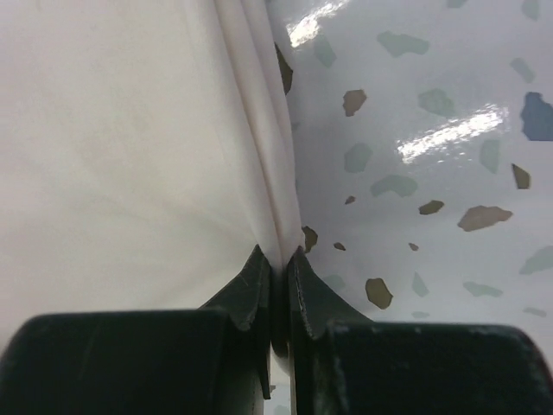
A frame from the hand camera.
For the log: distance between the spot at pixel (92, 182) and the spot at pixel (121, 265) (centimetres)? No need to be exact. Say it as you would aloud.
five centimetres
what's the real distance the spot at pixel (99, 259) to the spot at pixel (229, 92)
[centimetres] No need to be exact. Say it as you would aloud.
thirteen centimetres
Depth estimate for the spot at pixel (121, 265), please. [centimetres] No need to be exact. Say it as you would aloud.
nineteen centimetres
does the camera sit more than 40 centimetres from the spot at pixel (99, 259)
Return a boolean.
false
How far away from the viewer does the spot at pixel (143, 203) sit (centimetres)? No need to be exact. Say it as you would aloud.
seventeen centimetres
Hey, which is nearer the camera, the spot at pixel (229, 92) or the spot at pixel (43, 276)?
the spot at pixel (229, 92)
